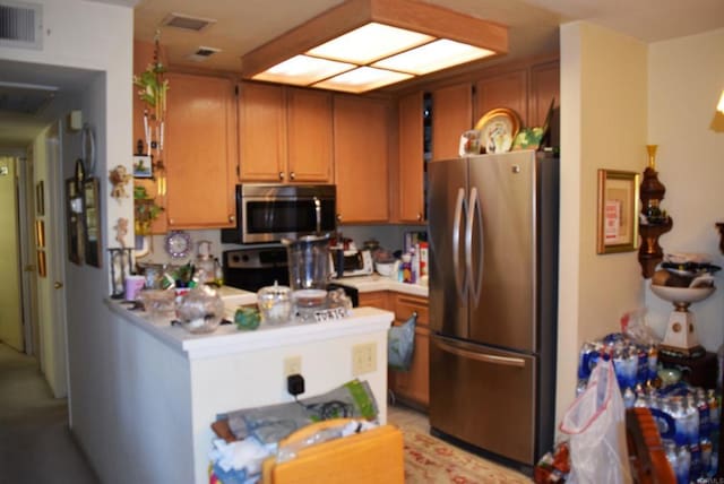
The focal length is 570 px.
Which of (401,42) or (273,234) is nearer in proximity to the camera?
(401,42)

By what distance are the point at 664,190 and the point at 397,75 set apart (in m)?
1.69

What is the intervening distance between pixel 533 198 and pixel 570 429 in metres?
1.14

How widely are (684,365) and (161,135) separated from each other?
10.5 ft

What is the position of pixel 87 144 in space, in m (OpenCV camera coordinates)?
(-1.38, -0.49, 2.86)

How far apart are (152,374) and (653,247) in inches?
111

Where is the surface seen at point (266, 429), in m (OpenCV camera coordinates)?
(-0.28, 0.55, 1.68)

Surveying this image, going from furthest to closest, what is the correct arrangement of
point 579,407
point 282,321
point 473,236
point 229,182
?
1. point 229,182
2. point 473,236
3. point 579,407
4. point 282,321

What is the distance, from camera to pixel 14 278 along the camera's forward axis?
20.4ft

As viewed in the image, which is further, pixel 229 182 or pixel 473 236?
pixel 229 182

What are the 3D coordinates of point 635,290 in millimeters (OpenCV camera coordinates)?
(1633, 287, 3396)

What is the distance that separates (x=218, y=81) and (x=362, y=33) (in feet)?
4.88

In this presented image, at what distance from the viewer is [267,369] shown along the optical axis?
6.23ft

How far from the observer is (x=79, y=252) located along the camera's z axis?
3.16m

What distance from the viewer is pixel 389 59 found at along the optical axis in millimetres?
2967

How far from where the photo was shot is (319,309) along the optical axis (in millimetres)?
2062

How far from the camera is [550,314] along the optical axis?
3.08m

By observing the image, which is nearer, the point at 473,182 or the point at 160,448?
the point at 160,448

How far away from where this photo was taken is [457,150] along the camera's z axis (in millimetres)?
4023

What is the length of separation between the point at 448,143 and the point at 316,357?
249 cm

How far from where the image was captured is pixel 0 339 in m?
6.59

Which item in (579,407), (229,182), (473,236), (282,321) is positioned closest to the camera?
(282,321)

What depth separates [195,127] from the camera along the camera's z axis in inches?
143
